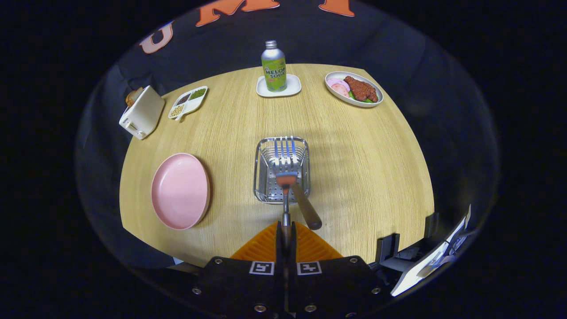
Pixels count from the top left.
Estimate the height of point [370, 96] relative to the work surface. around 1.9 cm
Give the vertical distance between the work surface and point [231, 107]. around 0.0 cm
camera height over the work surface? around 27.7 cm
